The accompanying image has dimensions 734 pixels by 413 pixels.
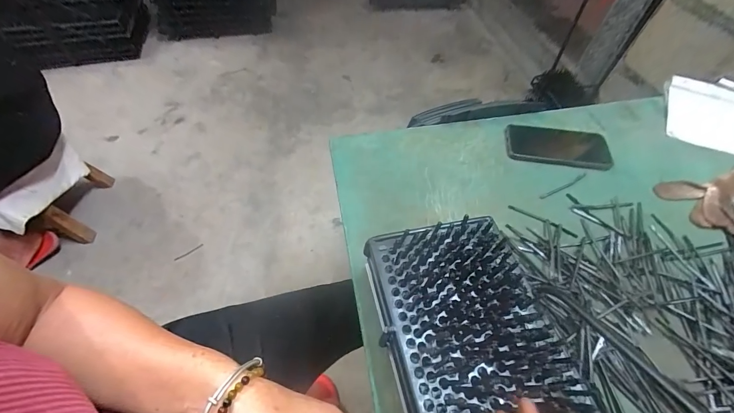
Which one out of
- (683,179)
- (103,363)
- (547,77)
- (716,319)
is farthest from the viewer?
(547,77)

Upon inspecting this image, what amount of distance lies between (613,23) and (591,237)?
1171 mm

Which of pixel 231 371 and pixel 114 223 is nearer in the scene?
pixel 231 371

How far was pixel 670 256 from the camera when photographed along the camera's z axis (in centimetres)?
42.3

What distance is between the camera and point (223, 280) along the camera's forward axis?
1052 millimetres

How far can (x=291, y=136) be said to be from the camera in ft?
4.312

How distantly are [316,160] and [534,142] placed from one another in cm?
88.3

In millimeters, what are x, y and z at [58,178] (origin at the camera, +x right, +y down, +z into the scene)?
(-1103, -101, 1123)

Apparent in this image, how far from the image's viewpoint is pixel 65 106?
158.0 cm

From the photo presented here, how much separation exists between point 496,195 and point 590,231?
5.33 inches

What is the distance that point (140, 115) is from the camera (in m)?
1.586

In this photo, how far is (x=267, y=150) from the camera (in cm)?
131.7

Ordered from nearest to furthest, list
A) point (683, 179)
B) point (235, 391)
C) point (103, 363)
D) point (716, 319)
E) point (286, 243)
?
point (235, 391) → point (103, 363) → point (716, 319) → point (683, 179) → point (286, 243)

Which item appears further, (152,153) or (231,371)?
(152,153)

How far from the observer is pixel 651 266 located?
16.26 inches

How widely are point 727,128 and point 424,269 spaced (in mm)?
654

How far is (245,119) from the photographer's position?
4.812ft

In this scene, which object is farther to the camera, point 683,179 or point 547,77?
point 547,77

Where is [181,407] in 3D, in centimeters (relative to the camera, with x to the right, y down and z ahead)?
(-13.6, 14.7, 23.1)

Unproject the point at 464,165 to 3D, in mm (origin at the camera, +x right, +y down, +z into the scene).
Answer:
(159, -66, 510)

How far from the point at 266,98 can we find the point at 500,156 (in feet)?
4.246

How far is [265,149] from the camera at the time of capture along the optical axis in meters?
1.322

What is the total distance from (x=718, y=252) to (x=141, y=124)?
1.991 m
